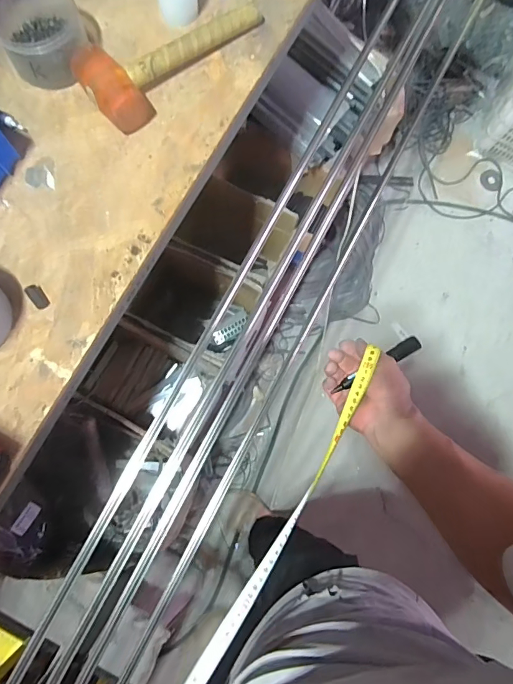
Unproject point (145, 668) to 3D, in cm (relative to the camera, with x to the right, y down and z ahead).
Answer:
(-26.4, 78.2, 101.9)

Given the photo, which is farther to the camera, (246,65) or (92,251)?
(246,65)

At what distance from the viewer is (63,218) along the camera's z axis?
0.575 meters

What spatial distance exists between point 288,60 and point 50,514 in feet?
4.206

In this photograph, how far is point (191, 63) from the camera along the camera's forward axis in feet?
2.053

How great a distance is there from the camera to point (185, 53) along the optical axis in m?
0.607

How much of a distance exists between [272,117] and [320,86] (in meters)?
0.161

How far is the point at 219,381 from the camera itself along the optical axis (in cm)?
120.4

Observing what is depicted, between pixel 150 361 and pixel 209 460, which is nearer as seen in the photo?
pixel 150 361

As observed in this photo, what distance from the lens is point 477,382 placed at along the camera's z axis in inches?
59.34

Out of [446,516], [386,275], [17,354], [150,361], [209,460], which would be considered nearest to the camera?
[446,516]

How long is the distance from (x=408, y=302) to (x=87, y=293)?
125.8 cm

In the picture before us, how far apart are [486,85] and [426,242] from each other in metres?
0.688

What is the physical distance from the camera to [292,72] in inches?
43.99

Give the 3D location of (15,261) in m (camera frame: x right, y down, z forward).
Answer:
(-0.317, -0.106, 0.560)

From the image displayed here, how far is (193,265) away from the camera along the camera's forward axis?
1.430 metres

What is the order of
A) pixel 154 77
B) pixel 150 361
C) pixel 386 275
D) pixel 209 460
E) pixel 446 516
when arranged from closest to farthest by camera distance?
pixel 446 516, pixel 154 77, pixel 150 361, pixel 209 460, pixel 386 275

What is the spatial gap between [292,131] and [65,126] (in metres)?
0.639

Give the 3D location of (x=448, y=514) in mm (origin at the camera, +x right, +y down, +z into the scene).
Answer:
(195, 175, 433)

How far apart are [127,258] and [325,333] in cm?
99.8

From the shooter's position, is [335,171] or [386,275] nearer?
[335,171]

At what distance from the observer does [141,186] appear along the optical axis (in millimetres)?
589

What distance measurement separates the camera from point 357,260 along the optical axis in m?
1.521
